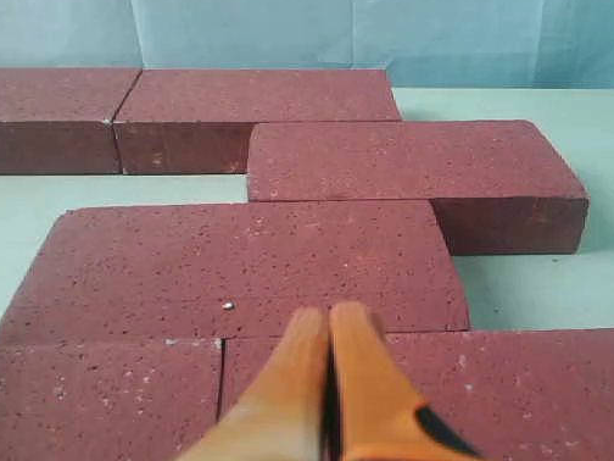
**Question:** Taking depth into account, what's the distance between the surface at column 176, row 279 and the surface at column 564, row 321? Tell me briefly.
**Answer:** Approximately 9.3 inches.

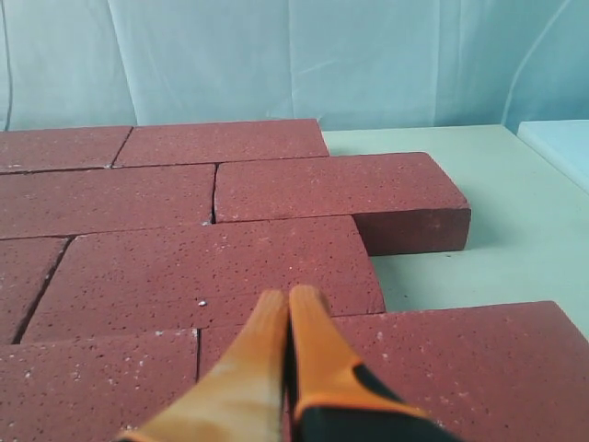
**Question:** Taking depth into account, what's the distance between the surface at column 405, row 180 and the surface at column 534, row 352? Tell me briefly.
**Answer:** Approximately 8.3 inches.

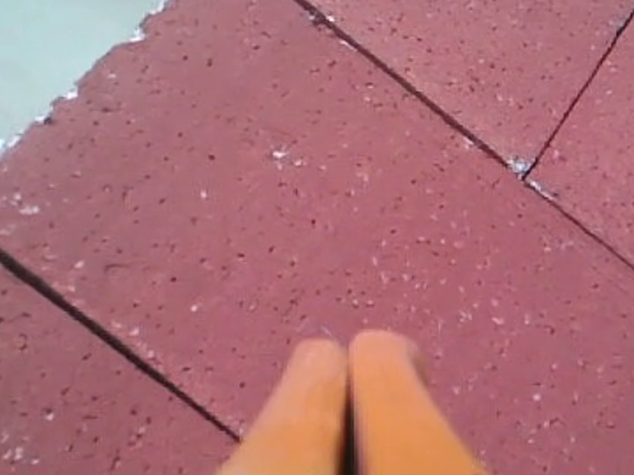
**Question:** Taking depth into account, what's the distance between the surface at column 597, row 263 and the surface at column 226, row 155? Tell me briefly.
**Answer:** Approximately 4.9 inches.

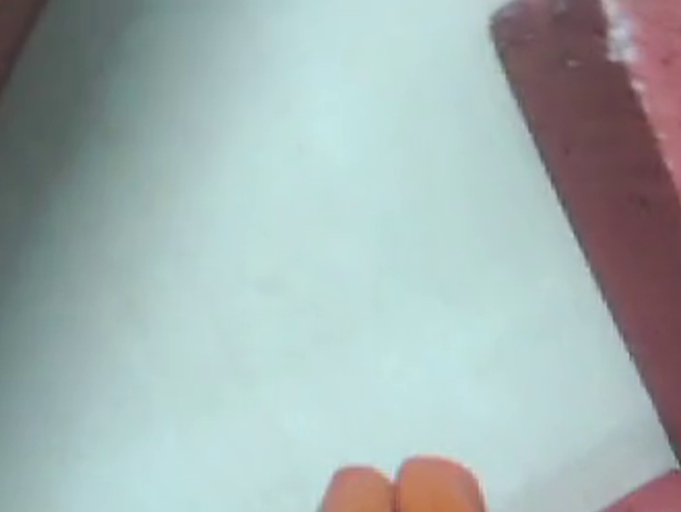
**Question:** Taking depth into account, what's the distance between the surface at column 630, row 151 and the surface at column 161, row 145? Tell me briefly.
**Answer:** Approximately 3.4 inches.

